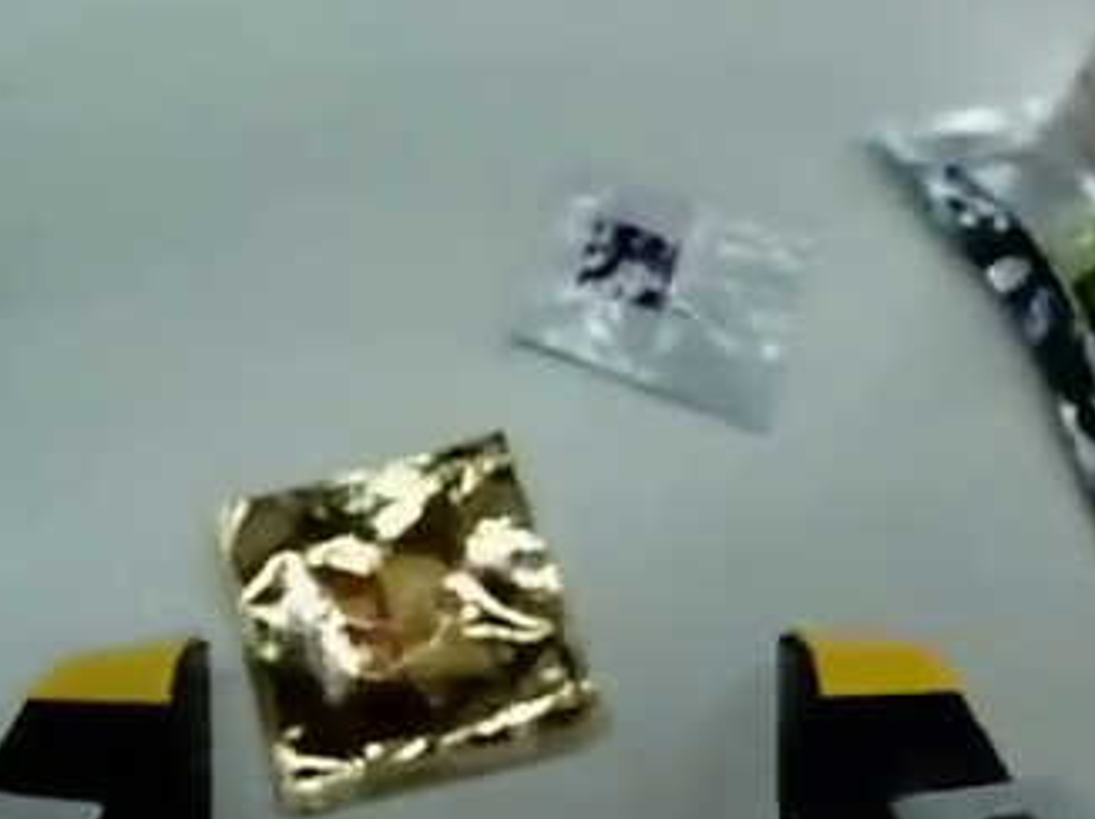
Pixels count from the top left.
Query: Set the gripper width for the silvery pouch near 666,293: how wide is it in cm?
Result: About 6.2 centimeters across.
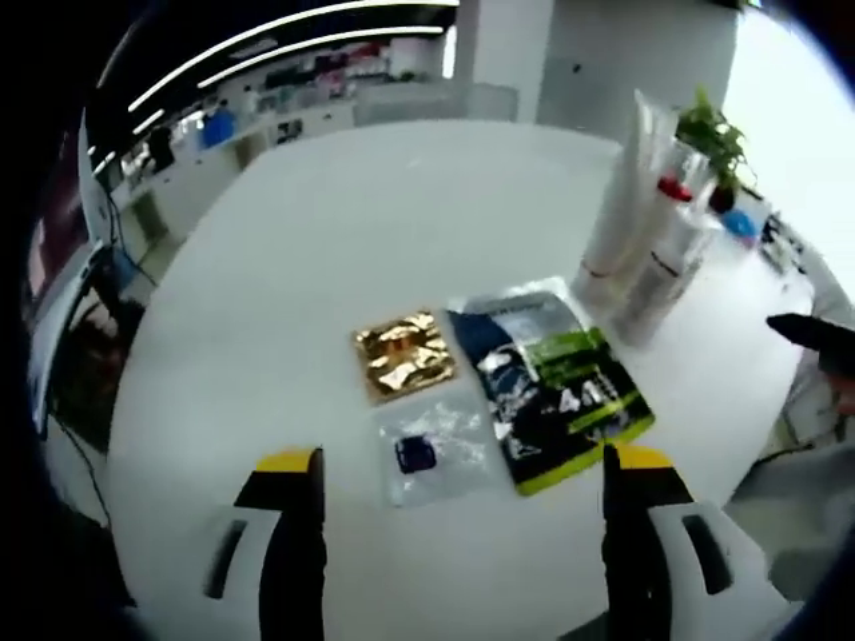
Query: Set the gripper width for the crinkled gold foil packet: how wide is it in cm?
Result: About 6.4 centimeters across.
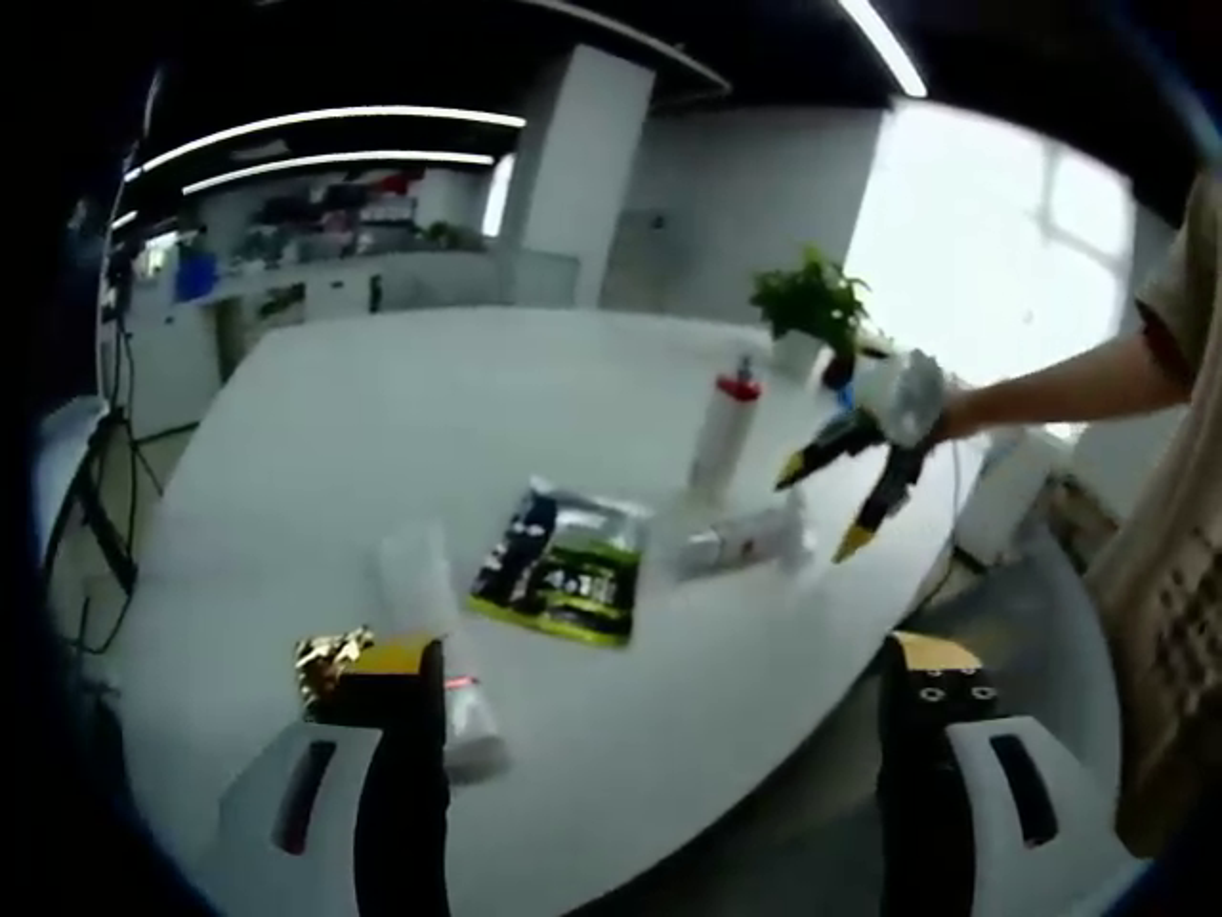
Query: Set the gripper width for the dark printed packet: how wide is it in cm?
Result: About 11.1 centimeters across.
